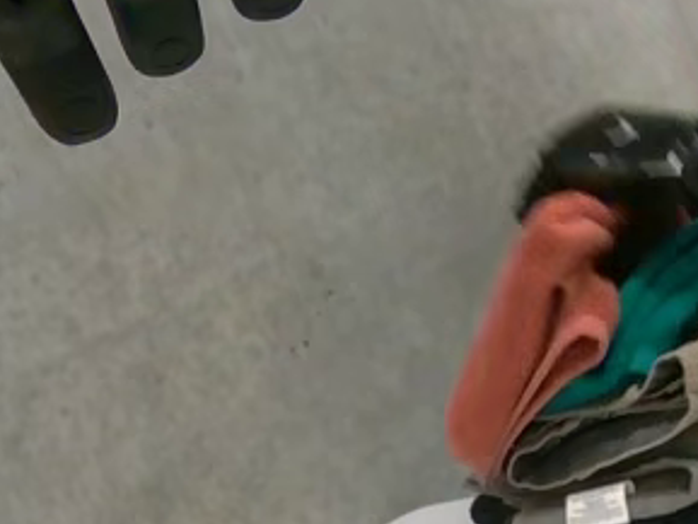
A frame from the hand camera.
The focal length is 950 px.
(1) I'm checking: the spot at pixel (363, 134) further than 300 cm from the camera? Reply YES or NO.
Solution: NO
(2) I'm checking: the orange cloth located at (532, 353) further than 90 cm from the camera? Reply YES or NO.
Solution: NO
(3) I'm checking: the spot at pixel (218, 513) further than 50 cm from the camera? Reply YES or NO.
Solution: YES
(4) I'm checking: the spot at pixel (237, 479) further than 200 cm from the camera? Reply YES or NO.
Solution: NO
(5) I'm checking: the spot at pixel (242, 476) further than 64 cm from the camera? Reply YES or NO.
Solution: YES
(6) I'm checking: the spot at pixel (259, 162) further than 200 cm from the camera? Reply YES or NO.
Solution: NO
